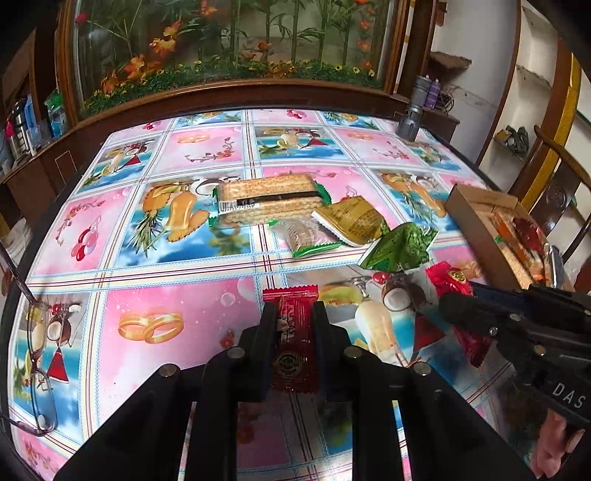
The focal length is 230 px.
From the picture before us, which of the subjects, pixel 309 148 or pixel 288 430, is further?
pixel 309 148

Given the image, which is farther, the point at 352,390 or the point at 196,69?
the point at 196,69

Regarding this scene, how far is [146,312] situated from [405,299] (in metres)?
0.193

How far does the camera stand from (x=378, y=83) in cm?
103.8

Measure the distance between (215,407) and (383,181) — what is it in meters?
0.292

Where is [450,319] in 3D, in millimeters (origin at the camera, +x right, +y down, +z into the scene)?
(87, 39, 100)

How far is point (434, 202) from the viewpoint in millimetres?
257

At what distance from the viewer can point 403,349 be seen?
13.2cm

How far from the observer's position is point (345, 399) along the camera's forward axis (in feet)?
0.216

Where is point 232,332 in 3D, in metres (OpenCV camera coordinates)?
(-0.039, 0.053, 0.133)

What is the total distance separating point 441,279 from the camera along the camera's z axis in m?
0.113

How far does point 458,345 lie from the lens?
13.3cm

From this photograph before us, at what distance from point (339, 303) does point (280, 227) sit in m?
0.080

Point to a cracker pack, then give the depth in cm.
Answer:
[268,200], 19.1 cm

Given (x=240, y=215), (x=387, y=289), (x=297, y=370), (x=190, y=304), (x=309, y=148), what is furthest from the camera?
(x=309, y=148)

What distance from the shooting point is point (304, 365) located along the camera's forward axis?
0.097 m

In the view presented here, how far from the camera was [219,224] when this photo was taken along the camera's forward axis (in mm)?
185

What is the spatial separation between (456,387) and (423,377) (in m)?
0.105

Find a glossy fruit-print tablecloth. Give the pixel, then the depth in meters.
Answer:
[177, 259], 0.165 meters
